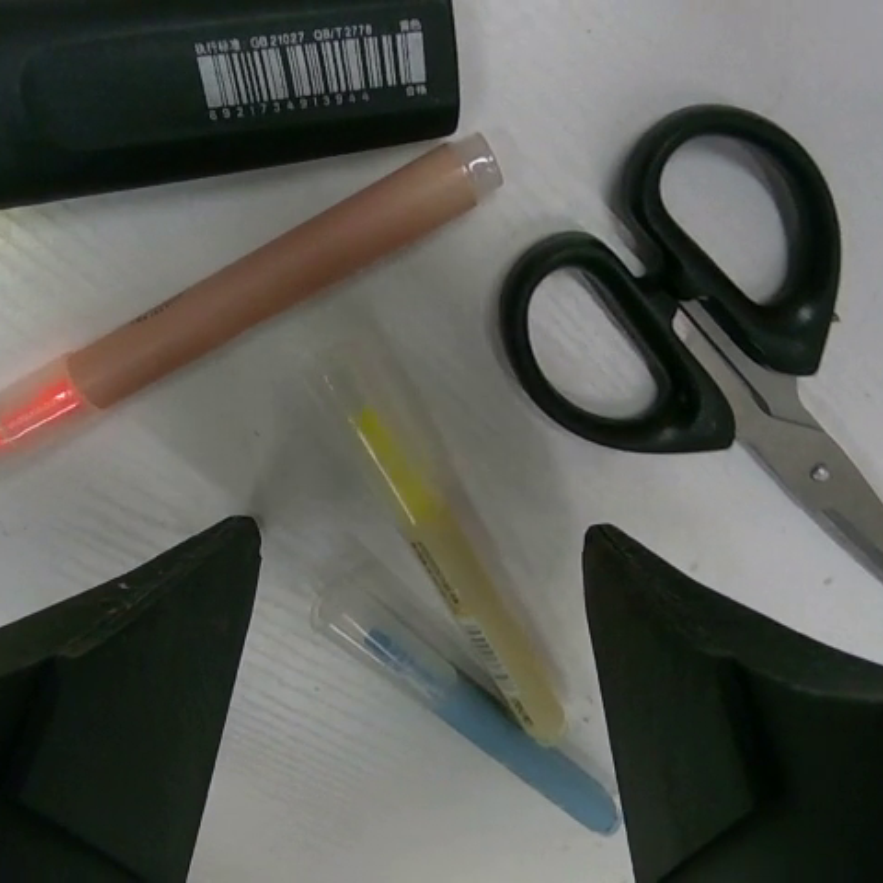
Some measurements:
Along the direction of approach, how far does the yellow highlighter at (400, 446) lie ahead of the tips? 1.1 cm
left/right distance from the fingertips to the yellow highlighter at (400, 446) 0.3 cm to the left
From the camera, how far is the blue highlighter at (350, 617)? 16.6 cm
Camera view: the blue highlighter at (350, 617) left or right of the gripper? left
